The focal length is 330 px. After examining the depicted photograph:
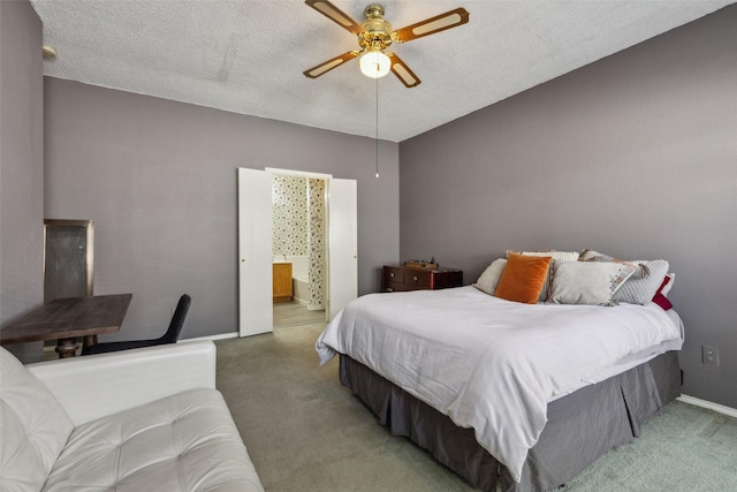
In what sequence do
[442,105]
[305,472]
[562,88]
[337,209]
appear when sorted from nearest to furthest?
1. [305,472]
2. [562,88]
3. [442,105]
4. [337,209]

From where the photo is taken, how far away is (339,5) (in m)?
2.20

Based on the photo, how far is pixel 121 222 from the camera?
11.4ft

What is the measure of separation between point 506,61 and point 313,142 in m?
2.64

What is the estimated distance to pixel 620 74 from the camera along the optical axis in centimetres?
279

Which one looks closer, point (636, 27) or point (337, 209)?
point (636, 27)

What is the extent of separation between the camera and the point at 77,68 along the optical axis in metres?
3.06

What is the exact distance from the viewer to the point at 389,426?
81.9 inches

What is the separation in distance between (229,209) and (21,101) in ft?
7.02

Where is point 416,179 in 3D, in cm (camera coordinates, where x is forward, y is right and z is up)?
(507, 74, 103)

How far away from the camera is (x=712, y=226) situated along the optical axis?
2320 millimetres

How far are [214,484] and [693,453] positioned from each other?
245 centimetres

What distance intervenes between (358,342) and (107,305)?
1750 millimetres

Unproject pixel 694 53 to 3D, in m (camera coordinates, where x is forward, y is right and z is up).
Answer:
(2.40, 2.40, 1.41)

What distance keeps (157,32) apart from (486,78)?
289 cm

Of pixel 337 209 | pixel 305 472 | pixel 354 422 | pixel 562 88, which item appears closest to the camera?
pixel 305 472

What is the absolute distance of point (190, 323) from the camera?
12.6 ft

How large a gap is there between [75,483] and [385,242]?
4533 mm

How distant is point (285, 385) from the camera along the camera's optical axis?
2.71 meters

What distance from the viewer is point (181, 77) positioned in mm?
3242

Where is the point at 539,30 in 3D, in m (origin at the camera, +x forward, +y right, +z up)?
(2.50, 1.31, 1.64)

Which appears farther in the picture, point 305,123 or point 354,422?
point 305,123

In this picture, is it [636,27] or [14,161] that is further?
[636,27]
